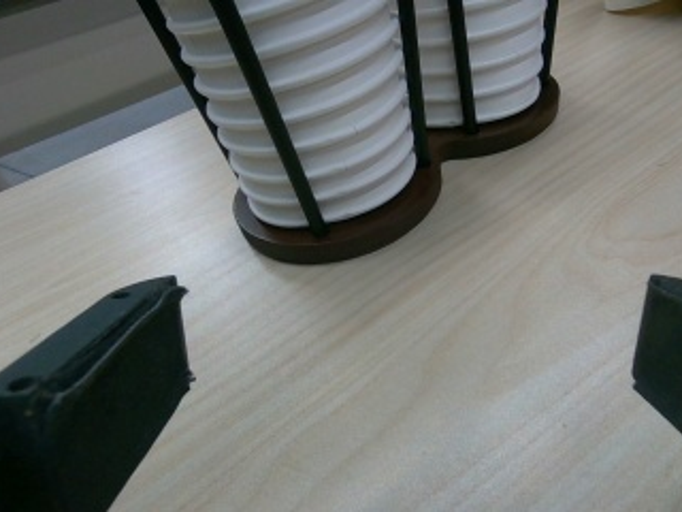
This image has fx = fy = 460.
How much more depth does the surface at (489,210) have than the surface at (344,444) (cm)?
6.5
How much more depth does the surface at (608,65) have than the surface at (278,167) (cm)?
10.0
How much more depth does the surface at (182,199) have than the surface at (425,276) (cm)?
9.3
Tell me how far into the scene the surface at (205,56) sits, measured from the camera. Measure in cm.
16.4
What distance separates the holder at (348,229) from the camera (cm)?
19.8
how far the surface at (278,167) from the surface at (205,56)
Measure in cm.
4.6
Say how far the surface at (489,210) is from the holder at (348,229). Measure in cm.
6.4
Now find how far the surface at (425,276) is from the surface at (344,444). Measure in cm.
7.4
